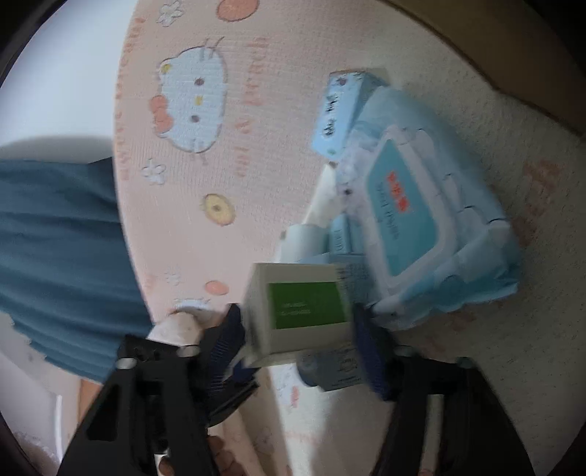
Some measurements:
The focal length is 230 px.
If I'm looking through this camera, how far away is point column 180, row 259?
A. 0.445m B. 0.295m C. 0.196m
A

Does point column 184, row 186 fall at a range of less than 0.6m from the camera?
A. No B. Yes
B

